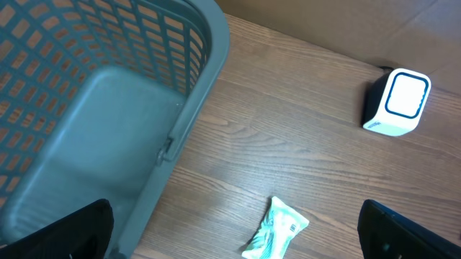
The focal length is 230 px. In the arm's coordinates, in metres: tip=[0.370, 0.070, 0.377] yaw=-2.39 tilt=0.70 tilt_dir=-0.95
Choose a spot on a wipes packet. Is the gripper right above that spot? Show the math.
Wipes packet: pixel (284, 222)
Spot straight below the gripper: (208, 192)
Error right in the picture: about 0.143 m
Error up in the picture: about -0.052 m
Picture right, in the arm's axes = (cos(yaw), sin(yaw)) = (cos(-2.39), sin(-2.39)) = (-0.731, -0.683)
Picture up, in the arm's axes = (-sin(yaw), cos(yaw)) = (0.683, -0.731)
Move = error right * picture right + error up * picture up = 0.143 * (-0.731, -0.683) + (-0.052) * (0.683, -0.731) = (-0.140, -0.060) m
Goal = tip + move = (0.370, 0.070) + (-0.140, -0.060) = (0.230, 0.010) m
Distance to move = sqrt((-0.140)^2 + (-0.060)^2) = 0.152 m
Lined up (within 0.02 m)? 0.152 >= 0.02, so no
